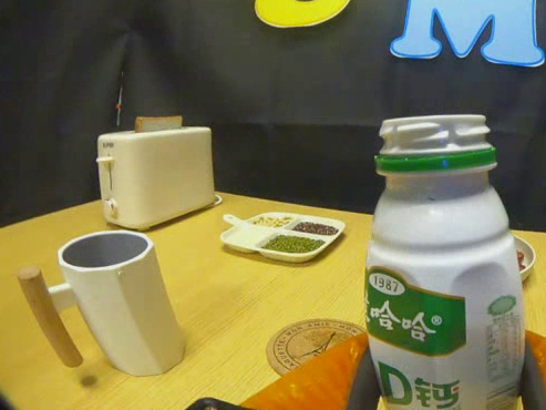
the white juice bottle near (x=442, y=301) to point (x=336, y=197) dist - 80 cm
depth order the white juice bottle near (x=442, y=301) vs the round brown coaster near (x=312, y=342) - farther - the round brown coaster
the white toaster near (x=155, y=174) depth (from camera) - 67 cm
range to point (x=493, y=29) - 60 cm
sensor-to-point (x=423, y=234) distance - 9 cm
farther one between point (x=500, y=245) and point (x=336, y=197) - point (x=336, y=197)
point (x=168, y=221) camera range - 76 cm
